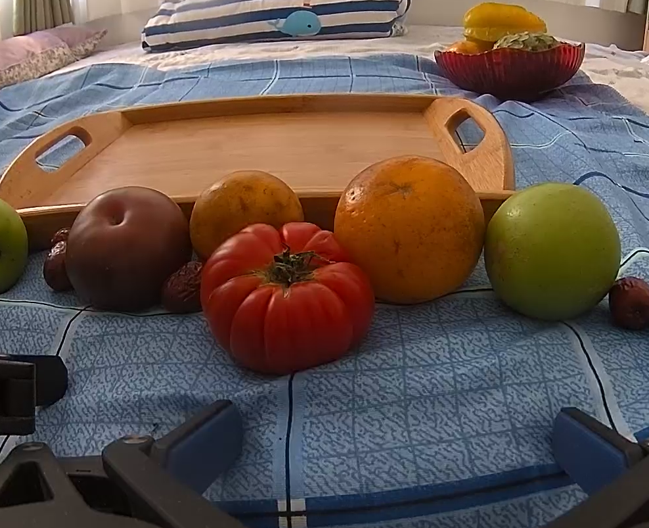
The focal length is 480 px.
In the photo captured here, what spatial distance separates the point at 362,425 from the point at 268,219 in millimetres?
100

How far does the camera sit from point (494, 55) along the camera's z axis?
0.56m

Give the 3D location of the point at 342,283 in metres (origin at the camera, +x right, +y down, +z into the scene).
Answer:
(0.006, 0.007, 0.172)

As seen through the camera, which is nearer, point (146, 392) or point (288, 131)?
point (146, 392)

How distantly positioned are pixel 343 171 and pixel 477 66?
375 millimetres

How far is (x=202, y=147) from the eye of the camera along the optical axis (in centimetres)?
38.8

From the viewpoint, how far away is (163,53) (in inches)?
45.02

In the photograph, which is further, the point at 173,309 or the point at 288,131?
the point at 288,131

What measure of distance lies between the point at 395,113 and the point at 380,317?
0.31 metres

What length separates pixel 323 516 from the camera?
124mm

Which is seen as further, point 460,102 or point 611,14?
point 611,14

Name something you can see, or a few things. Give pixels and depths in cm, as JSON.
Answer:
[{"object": "orange", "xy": [408, 230], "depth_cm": 18.8}, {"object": "blue-and-white striped whale pillow", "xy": [277, 14], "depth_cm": 112.9}, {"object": "lone brown date", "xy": [633, 304], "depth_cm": 16.7}, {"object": "tomato", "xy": [287, 306], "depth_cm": 16.2}]

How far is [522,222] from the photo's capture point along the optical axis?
0.594 feet

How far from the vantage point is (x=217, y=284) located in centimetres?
17.7

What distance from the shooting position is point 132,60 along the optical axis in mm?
1169

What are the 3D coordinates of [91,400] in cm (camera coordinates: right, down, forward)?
(-8.7, 4.8, 16.1)

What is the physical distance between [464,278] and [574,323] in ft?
0.17

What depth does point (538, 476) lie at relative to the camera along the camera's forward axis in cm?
12.9
